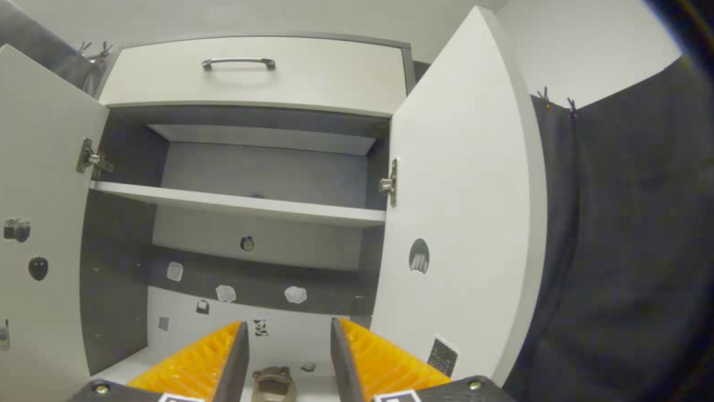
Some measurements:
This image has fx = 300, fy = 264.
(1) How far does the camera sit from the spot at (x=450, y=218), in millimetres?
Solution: About 217mm
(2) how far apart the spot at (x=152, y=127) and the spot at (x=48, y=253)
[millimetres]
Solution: About 359mm
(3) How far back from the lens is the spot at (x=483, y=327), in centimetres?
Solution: About 14.8cm
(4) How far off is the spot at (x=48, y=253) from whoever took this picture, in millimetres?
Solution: About 214mm
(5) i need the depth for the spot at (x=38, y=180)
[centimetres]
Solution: About 19.3cm
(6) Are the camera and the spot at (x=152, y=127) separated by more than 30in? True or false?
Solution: False
